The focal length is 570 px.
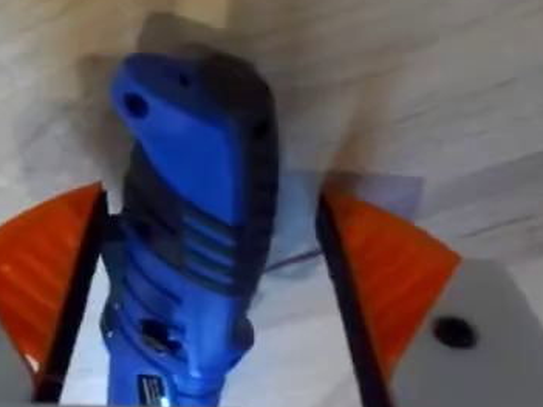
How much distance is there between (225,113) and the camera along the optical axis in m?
0.159

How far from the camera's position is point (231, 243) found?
0.544 ft

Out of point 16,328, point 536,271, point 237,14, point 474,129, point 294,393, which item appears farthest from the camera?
point 294,393

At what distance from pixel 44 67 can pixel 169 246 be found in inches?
2.68

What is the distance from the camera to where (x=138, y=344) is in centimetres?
18.9

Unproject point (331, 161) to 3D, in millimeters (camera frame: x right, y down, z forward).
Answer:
(19, -14, 190)

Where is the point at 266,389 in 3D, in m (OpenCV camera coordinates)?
(-0.003, 0.088, 0.271)

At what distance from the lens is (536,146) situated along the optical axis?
187 millimetres

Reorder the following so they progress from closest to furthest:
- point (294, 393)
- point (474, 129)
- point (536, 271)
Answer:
1. point (474, 129)
2. point (536, 271)
3. point (294, 393)

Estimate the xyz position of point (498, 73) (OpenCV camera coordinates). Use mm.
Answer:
(64, -37, 171)

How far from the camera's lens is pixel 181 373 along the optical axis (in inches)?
7.95

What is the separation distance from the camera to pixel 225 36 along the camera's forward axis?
0.163m

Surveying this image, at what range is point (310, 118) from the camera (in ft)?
0.589

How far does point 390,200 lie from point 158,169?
83 mm

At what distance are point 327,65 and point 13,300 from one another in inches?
4.24

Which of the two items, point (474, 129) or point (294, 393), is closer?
point (474, 129)

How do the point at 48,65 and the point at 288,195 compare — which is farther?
the point at 288,195

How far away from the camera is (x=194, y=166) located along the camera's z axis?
0.527 feet

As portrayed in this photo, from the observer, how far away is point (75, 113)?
0.583 feet

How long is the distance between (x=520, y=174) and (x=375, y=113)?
0.174ft

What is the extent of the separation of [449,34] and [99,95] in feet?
0.341

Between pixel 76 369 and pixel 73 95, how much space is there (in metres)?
0.151

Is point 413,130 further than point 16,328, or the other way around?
point 413,130
